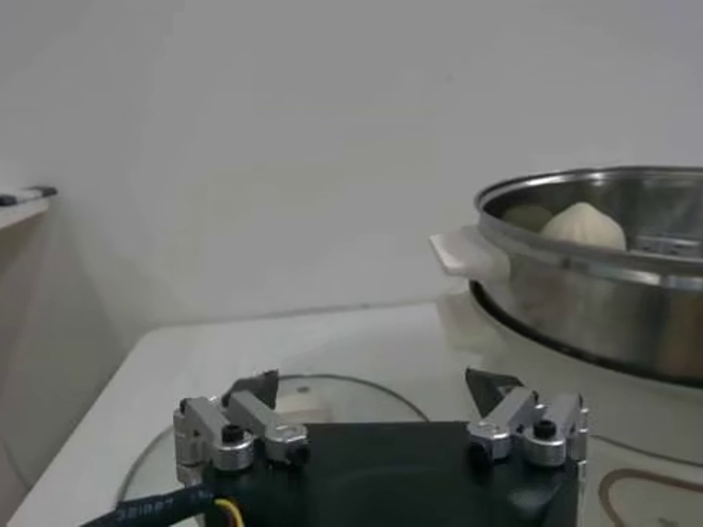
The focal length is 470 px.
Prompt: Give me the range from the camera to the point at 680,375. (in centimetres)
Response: 25.7 cm

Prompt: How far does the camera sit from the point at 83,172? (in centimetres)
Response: 64.4 cm

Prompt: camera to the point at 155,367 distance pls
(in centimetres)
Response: 60.4 cm

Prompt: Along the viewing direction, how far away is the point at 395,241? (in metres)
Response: 0.703 m

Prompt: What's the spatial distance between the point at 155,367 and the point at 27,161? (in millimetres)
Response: 333 mm

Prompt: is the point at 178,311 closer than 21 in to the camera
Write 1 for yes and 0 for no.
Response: 0

